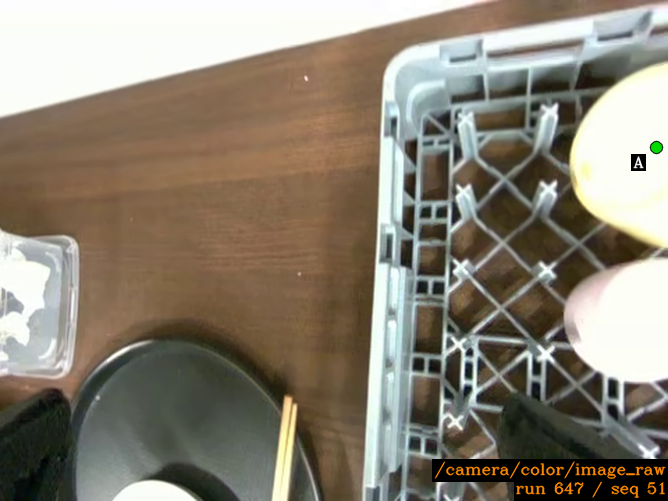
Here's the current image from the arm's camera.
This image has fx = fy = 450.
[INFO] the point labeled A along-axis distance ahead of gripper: 8.0 inches
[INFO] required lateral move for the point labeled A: right
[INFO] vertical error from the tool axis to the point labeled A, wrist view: up 0.6 inches
